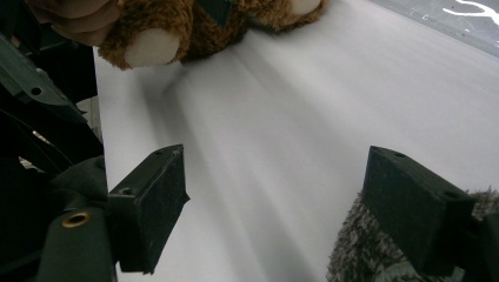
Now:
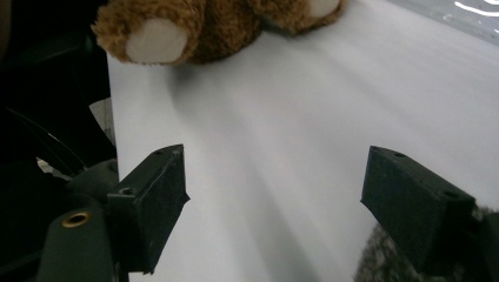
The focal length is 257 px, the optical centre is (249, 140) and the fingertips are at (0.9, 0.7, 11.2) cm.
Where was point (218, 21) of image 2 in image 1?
[204, 19]
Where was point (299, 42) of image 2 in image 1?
[283, 40]
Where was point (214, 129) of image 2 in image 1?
[204, 127]
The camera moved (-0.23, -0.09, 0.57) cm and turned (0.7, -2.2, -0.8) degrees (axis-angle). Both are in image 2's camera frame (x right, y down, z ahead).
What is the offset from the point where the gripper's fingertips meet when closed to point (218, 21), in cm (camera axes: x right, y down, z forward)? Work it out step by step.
Same point in image 1: (204, 19)
Lens distortion: small
Corrected for the turn = (204, 19) rotated by (-0.7, 2.2, 0.8) degrees = (216, 23)
Disparity in x = 216 − 218 = -2 px, too small to triangulate
Depth ≈ 25.4 cm
Right of the camera = (x − centre x) × depth / focal length = (218 − 249) × 25.4 / 257 = -3.1 cm
Down from the camera = (y − centre y) × depth / focal length = (21 − 140) × 25.4 / 257 = -11.8 cm
From the fingertips = (right, down, depth) − fingertips = (-3.1, -11.8, 25.4) − (0.9, 0.7, 11.2) = (-4.0, -12.5, 14.2) cm
Between the fingers? no
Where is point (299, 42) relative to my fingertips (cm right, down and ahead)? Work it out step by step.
Same point in image 1: (283, 40)
Lens distortion: small
Corrected for the turn = (283, 40) rotated by (-0.7, 2.2, 0.8) degrees = (294, 44)
Disparity in x = 294 − 299 = -5 px, too small to triangulate
Depth ≈ 25.1 cm
Right of the camera = (x − centre x) × depth / focal length = (299 − 249) × 25.1 / 257 = 4.9 cm
Down from the camera = (y − centre y) × depth / focal length = (42 − 140) × 25.1 / 257 = -9.6 cm
From the fingertips = (right, down, depth) − fingertips = (4.9, -9.6, 25.1) − (0.9, 0.7, 11.2) = (4.0, -10.3, 13.9) cm
Between the fingers? no
